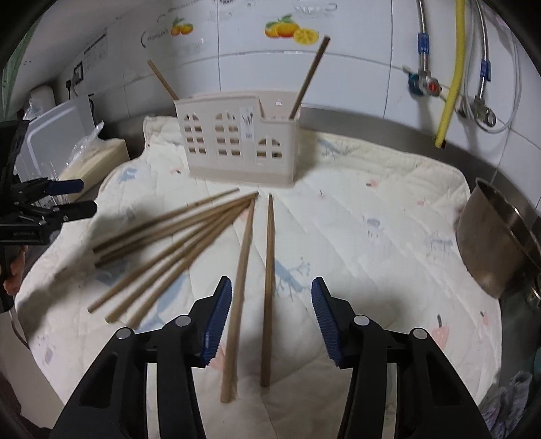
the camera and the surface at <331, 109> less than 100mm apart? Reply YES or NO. NO
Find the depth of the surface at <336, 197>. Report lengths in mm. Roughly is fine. ~301mm
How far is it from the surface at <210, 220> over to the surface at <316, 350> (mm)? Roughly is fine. ~193mm
